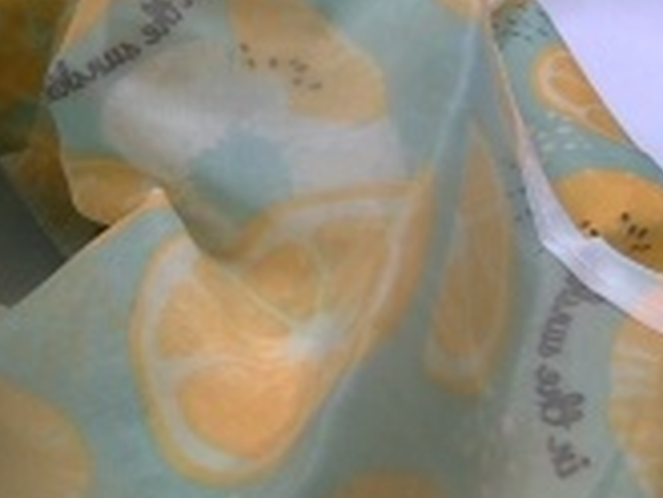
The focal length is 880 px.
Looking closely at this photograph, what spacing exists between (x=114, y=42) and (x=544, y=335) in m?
0.078

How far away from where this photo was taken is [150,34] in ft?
0.444

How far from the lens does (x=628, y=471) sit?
0.338 ft

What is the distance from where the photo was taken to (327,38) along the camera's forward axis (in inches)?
5.41

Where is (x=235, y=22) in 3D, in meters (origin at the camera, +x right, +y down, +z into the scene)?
(-0.016, -0.037, 0.138)

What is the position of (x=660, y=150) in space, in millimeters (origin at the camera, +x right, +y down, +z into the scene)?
(105, -32, 281)

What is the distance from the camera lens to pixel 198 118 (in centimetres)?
13.3

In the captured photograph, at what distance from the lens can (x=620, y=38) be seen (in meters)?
0.331

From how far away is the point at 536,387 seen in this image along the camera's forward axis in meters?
0.111

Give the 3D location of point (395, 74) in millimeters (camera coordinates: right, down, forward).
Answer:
(10, -26, 130)

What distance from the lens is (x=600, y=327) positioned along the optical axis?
0.116 m

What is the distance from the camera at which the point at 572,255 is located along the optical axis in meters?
0.124

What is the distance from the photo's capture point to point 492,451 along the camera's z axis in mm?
105
